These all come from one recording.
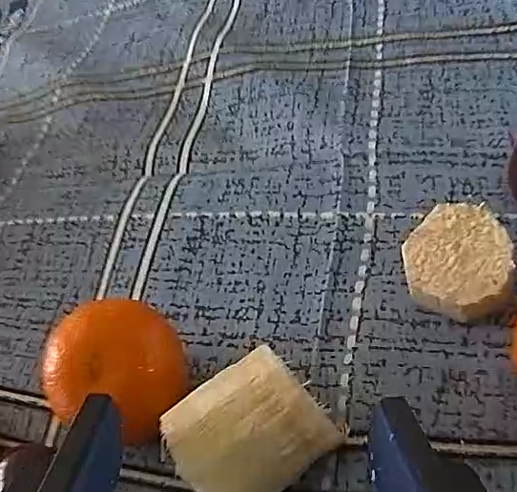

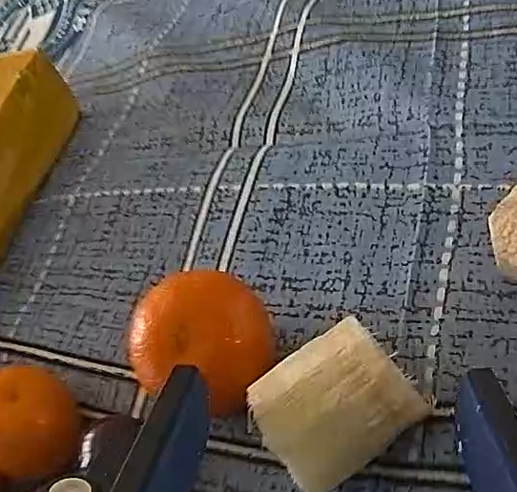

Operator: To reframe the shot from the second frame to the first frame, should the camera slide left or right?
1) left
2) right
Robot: 2) right
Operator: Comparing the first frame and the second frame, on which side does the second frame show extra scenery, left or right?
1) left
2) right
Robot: 1) left
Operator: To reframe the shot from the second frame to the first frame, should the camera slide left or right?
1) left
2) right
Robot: 2) right
